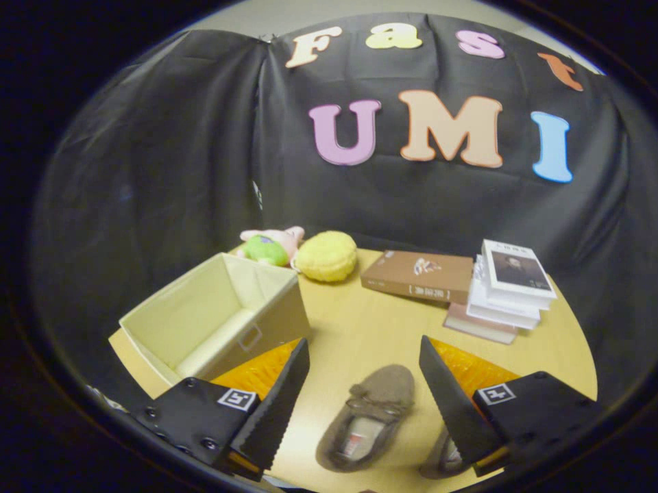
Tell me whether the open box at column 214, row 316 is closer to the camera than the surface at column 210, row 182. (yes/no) yes
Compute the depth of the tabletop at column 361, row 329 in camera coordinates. From the look of it, the tabletop at column 361, row 329 is 0.421 meters from the camera.
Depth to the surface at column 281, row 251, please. From the lens, the surface at column 281, row 251 is about 0.639 meters away.
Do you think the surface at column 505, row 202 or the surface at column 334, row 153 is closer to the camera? Between the surface at column 334, row 153 and the surface at column 505, row 202, the nearer to the camera turns out to be the surface at column 505, row 202.
